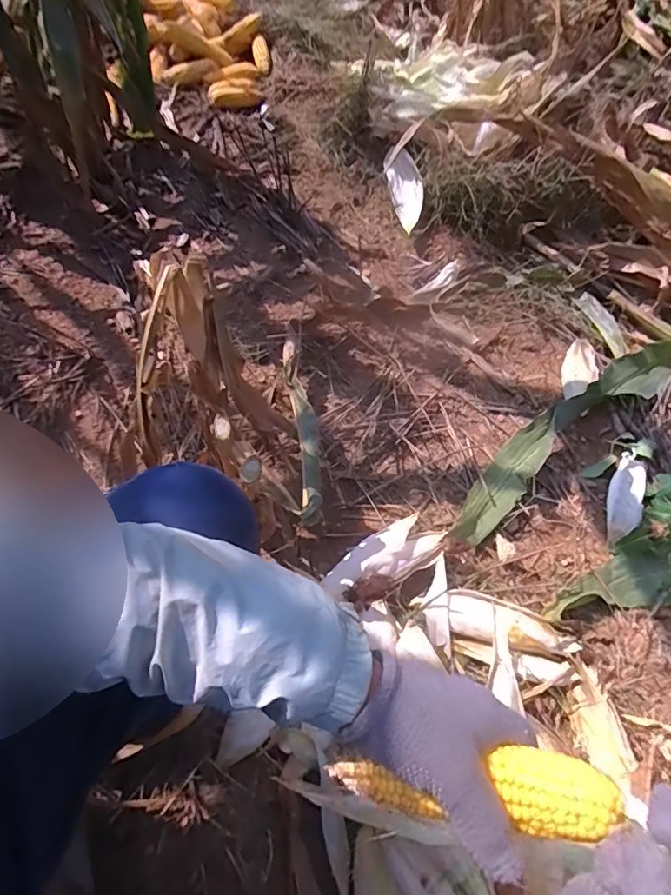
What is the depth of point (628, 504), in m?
0.818
